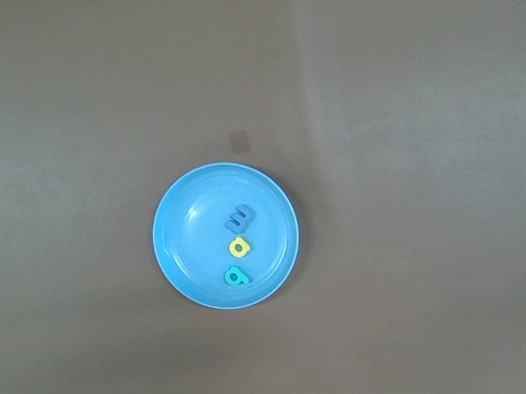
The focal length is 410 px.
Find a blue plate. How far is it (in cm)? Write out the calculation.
Position in the image: (221, 203)
Edge pixels: (153, 235), (298, 235)
Span in pixels = 298 - 153 = 145 px
Real span ~ 19.6 cm
Distance from the camera = focal length * real span / span in pixels = 410 * 19.6 / 145 = 55.4 cm
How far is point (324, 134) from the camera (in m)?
0.559
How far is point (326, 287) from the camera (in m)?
0.583
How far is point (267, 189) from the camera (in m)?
0.560
